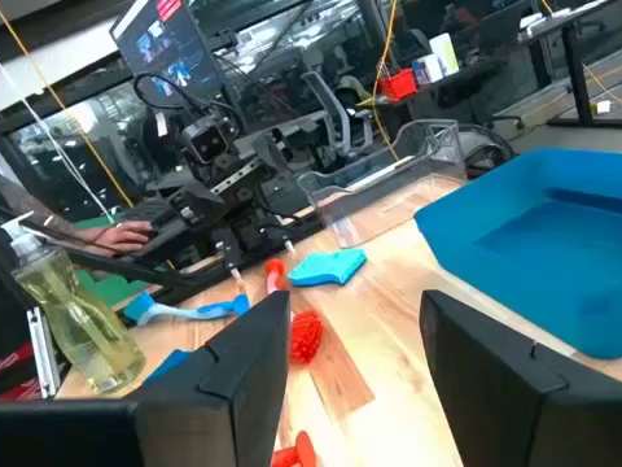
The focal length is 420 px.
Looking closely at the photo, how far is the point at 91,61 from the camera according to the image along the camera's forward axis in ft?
10.548

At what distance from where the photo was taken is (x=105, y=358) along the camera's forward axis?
55.5 cm

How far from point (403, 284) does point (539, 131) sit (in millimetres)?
3341

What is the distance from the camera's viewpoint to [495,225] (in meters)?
0.509

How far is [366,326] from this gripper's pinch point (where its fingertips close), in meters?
0.353

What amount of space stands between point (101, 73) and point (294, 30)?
63.48 inches

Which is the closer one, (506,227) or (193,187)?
(506,227)

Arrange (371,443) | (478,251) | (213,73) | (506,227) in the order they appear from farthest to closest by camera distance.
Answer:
(213,73) > (506,227) > (478,251) > (371,443)

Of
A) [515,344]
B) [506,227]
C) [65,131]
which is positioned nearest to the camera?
[515,344]

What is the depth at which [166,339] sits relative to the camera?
2.100 ft

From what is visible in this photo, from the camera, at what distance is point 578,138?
2819 mm

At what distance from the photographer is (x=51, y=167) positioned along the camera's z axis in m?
3.466

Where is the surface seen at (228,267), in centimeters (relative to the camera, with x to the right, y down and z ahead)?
(-14.6, 6.1, 75.4)

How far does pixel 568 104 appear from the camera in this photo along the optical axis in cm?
336.5

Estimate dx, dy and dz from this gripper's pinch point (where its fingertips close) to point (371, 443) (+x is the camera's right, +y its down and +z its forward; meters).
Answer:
(0.032, 0.139, 0.204)

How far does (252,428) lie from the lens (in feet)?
0.226

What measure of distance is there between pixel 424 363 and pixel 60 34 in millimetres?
3725

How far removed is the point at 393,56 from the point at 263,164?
7.994ft

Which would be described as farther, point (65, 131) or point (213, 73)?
point (65, 131)

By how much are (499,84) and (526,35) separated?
1.581 meters

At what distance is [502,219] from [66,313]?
1.832 ft

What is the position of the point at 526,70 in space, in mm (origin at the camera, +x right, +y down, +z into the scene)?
(2091, -1577, 3981)

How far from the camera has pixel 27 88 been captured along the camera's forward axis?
3.154 m

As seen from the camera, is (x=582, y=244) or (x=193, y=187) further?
(x=193, y=187)

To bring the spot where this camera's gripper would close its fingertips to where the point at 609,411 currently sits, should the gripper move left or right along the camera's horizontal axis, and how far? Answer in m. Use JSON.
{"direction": "right", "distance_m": 0.020}

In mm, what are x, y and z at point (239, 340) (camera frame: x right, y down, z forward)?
(-13, 19, 76)

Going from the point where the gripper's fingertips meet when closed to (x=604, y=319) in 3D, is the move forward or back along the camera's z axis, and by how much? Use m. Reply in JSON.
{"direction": "forward", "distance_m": 0.159}
